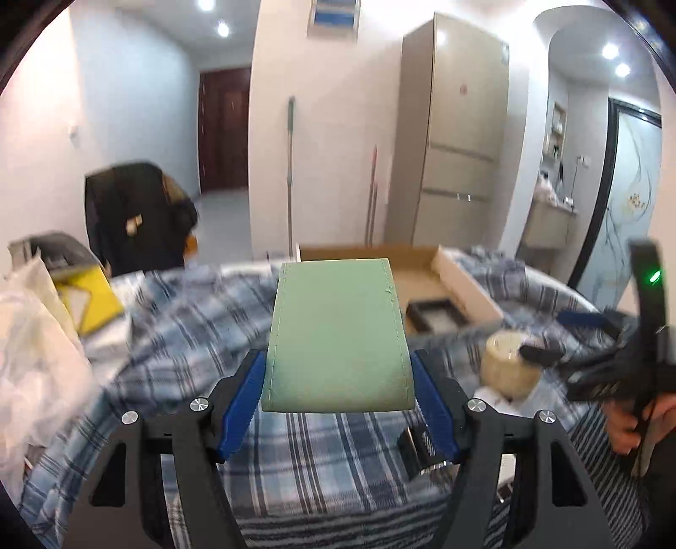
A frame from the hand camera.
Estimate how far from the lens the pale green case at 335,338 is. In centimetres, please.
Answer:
12.9
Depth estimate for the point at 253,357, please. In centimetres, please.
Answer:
10.8
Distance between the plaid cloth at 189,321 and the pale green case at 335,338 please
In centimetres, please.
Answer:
21.4
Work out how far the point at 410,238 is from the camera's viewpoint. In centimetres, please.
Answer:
143.2
